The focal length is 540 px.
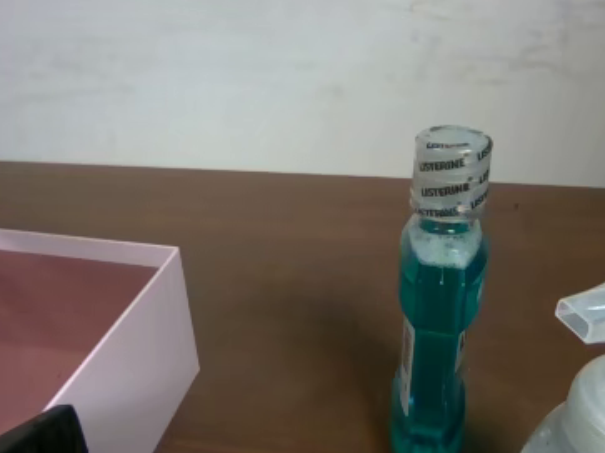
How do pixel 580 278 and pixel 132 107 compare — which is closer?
pixel 580 278

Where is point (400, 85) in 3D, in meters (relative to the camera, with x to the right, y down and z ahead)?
(0.104, -0.148, 0.565)

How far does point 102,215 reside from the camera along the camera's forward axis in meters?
0.558

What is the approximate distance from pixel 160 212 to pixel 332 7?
0.268 meters

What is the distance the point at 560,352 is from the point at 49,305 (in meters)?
0.338

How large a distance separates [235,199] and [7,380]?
28.9 cm

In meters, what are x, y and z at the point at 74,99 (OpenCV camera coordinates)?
(-0.260, -0.146, 0.642)

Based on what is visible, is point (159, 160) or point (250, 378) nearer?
point (250, 378)

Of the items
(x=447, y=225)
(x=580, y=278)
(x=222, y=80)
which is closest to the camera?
(x=447, y=225)

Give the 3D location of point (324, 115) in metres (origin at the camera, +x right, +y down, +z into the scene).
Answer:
(0.025, -0.121, 0.596)

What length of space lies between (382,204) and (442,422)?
33.2 centimetres

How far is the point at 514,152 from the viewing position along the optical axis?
0.576 meters

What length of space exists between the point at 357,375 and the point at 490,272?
0.549 ft

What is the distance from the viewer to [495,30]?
0.520 meters

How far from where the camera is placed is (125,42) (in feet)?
1.962

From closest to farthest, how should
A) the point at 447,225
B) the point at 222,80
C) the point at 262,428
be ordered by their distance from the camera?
1. the point at 447,225
2. the point at 262,428
3. the point at 222,80

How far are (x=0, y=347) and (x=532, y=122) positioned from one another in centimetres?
51.8

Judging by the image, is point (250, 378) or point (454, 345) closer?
point (454, 345)

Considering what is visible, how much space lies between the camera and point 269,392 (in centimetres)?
33.6

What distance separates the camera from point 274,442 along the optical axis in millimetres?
302

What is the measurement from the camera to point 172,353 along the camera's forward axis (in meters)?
0.313

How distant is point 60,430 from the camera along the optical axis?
0.085 metres

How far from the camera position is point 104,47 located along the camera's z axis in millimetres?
605
